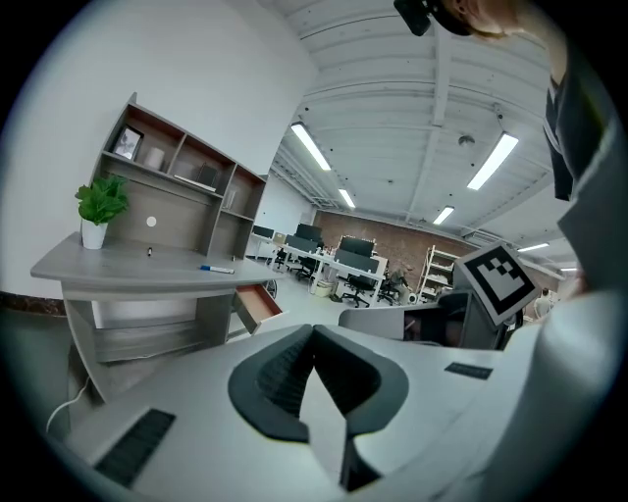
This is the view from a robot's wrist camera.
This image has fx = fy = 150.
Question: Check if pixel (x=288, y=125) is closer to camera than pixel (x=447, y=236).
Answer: Yes.

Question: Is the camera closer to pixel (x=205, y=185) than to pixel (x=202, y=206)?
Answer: Yes.

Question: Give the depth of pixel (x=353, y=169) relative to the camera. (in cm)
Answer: 305.2

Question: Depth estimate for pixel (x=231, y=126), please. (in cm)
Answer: 68.9

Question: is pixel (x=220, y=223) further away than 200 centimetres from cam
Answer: No.

